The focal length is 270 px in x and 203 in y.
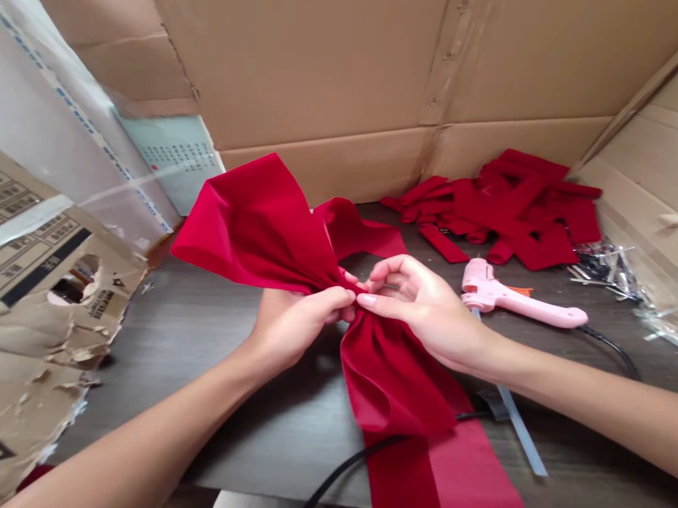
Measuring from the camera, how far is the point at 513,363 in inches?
7.85

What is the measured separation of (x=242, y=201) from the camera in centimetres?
19.2

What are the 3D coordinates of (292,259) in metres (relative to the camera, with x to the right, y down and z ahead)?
(-0.038, 0.006, 0.212)

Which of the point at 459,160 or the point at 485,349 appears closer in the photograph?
the point at 485,349

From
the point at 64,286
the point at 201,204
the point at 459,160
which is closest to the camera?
the point at 201,204

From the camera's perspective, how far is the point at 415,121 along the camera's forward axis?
43.4cm

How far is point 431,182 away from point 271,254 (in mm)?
407

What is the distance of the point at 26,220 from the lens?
237 millimetres

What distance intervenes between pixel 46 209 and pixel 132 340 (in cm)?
21.6

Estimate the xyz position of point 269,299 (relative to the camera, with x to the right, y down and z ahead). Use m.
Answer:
(-0.058, 0.050, 0.218)

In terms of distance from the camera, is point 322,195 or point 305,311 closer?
point 305,311

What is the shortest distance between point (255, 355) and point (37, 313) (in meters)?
0.229

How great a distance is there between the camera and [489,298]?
1.067ft

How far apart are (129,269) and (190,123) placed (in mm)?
298

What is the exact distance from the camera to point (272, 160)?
0.184 metres

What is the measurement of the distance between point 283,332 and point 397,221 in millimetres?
383

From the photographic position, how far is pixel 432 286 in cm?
23.1

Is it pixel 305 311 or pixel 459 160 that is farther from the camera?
pixel 459 160

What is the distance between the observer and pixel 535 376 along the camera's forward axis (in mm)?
200

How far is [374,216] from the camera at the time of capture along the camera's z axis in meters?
0.536

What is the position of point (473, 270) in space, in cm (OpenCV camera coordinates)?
(16.4, 2.7, 36.5)

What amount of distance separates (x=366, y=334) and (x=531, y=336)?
19.0 centimetres

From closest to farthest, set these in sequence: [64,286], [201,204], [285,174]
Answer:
[201,204]
[285,174]
[64,286]
